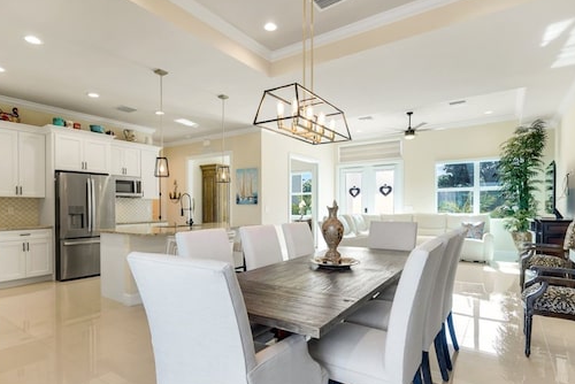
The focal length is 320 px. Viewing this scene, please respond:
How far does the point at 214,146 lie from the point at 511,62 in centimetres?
515

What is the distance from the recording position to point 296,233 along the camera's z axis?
3289mm

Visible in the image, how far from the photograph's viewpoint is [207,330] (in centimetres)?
109

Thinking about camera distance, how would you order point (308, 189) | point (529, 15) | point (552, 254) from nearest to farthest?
1. point (529, 15)
2. point (552, 254)
3. point (308, 189)

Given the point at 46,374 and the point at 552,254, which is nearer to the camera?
the point at 46,374

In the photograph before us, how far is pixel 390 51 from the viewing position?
11.3 ft

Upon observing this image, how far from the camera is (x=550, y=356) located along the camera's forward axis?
2576 mm

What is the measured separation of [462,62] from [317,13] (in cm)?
174

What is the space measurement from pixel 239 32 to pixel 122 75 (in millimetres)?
1560

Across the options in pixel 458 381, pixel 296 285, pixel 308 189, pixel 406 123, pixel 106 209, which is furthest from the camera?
pixel 308 189

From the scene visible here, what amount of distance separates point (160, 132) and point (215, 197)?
2145mm

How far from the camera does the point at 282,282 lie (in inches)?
76.3

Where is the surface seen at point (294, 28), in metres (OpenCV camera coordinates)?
(0.06, -1.66, 3.45)

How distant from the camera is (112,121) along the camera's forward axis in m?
5.96

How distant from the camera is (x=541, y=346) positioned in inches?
109

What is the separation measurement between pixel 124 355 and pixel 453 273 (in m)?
2.61

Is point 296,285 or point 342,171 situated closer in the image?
point 296,285

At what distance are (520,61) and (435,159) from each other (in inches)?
162

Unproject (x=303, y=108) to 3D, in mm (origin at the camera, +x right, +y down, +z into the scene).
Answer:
(108, -633, 2560)

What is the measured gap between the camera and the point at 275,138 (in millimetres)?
6686

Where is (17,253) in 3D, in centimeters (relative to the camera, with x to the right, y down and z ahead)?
(-390, 89, 437)

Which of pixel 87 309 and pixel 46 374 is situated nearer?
pixel 46 374

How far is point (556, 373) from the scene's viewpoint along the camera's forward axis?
2.32m
